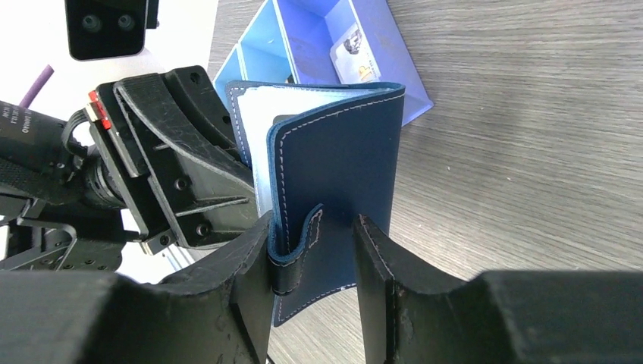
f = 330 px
Q: From the camera's point of view, how much farther is the pale card at (356, 57) than the point at (108, 58) in mm? Use a full sentence.
A: The extra depth of the pale card at (356, 57) over the point at (108, 58) is 123 mm.
Q: If I'm looking through this camera, how far away is the point at (224, 108) in mm? Use a full sentence.
A: From the lens, the point at (224, 108) is about 195 mm away.
Q: does the point at (409, 183) sit further than 200 mm away from the lens
A: yes
